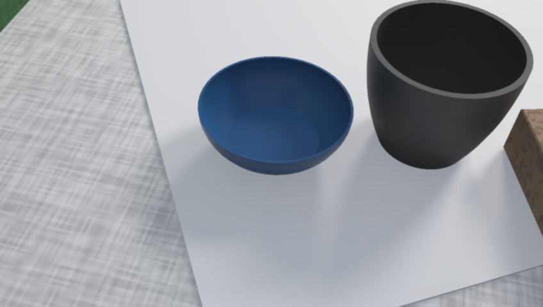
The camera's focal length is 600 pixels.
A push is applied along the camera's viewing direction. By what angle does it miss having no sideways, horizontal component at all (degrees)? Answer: 43
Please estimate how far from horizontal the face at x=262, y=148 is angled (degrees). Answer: 0
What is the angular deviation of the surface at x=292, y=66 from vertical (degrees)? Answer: 11
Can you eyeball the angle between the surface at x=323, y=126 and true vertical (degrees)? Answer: 46
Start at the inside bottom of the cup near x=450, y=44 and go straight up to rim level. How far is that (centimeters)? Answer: 7
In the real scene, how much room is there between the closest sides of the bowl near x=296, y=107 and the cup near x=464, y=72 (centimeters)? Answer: 1
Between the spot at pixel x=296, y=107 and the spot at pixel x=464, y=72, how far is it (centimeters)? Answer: 10
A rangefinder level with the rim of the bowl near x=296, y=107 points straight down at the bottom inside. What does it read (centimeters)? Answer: 3
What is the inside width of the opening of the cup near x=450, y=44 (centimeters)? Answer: 8
